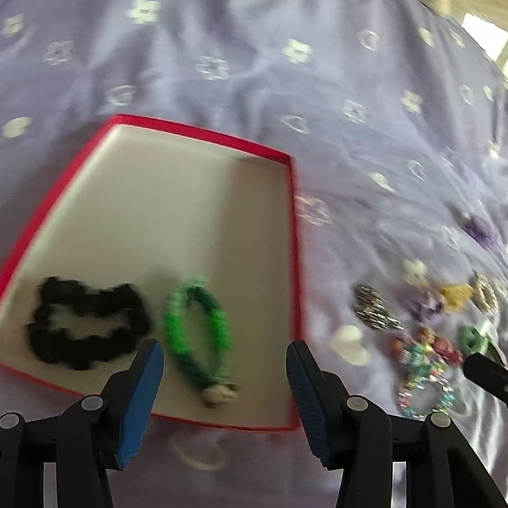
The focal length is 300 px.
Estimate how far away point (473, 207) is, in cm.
44.8
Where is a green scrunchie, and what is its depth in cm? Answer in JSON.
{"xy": [212, 381], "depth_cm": 17.9}
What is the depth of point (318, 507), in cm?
14.0
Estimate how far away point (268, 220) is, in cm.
28.9
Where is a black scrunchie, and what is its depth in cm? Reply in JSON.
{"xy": [52, 347], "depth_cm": 16.1}
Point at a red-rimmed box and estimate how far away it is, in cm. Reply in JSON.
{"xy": [159, 203], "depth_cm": 26.7}
